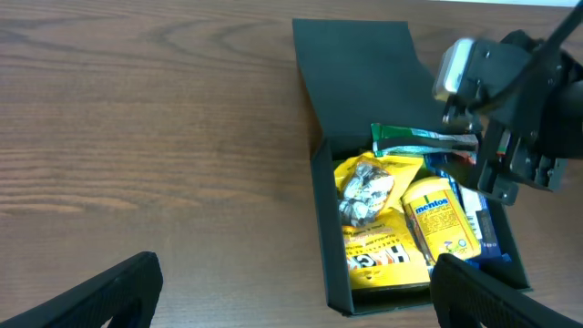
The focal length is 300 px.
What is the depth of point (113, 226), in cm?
34.1
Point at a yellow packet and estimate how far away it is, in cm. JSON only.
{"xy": [385, 260], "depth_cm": 30.5}
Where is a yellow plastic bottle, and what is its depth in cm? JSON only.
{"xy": [434, 210], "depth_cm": 32.0}
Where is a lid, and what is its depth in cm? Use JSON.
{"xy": [430, 185], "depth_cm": 33.0}
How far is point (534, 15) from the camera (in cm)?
55.8
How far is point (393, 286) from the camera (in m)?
0.298
